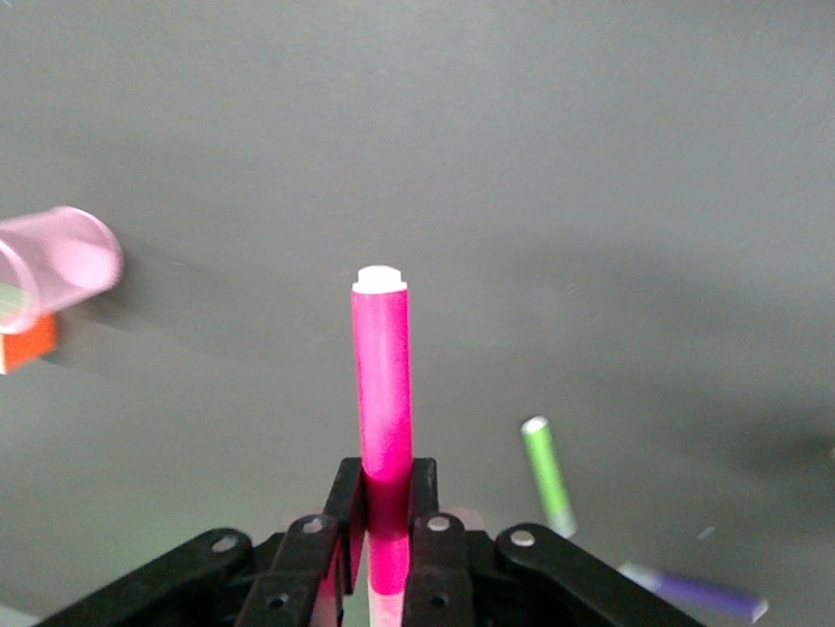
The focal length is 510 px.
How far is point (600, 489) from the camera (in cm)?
46.3
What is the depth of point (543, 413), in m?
0.446
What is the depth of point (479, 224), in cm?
39.5
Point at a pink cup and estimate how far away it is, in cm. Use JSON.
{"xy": [59, 254], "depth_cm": 42.9}
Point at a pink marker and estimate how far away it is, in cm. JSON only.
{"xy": [381, 294], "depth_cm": 12.9}
